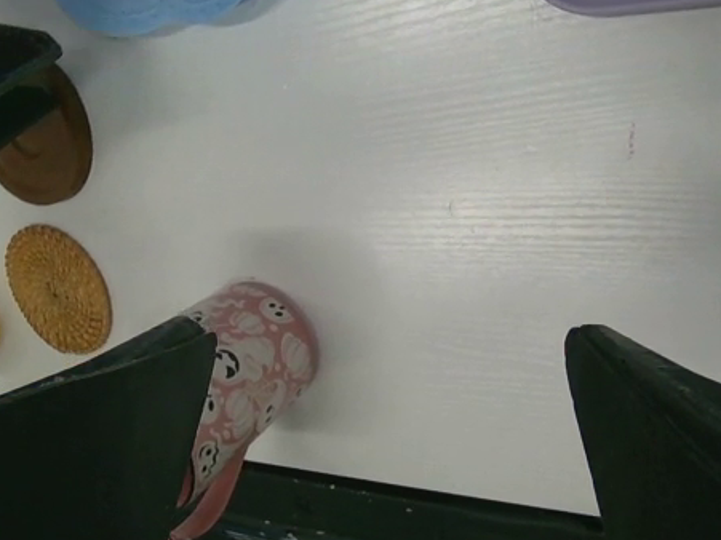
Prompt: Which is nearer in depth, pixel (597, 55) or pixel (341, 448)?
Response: Of pixel (597, 55) and pixel (341, 448), the shallower in depth is pixel (597, 55).

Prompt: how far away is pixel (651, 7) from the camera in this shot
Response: In this image, the depth of pixel (651, 7) is roughly 9.7in.

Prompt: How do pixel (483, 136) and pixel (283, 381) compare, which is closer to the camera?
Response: Between pixel (483, 136) and pixel (283, 381), the one closer to the camera is pixel (483, 136).

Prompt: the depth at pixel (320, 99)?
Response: In this image, the depth of pixel (320, 99) is roughly 13.3in.

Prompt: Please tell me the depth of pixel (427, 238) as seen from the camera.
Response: The distance from the camera to pixel (427, 238) comes out to 13.2in.

